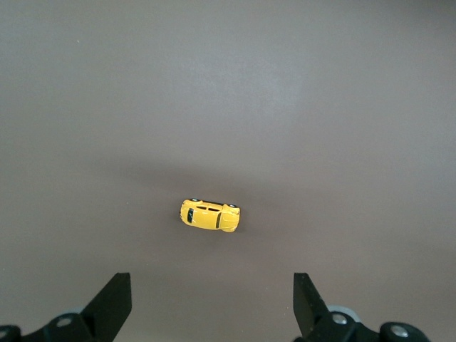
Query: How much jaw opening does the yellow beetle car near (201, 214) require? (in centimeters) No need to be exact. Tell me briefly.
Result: 5 cm, roughly.
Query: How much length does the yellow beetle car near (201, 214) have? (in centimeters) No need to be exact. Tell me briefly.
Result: 10 cm, roughly.
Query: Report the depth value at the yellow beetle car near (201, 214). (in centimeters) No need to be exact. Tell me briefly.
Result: That's 47 cm.
